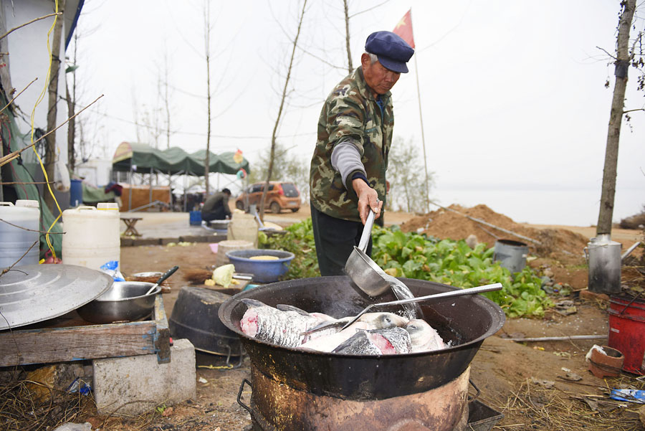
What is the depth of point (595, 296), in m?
4.355
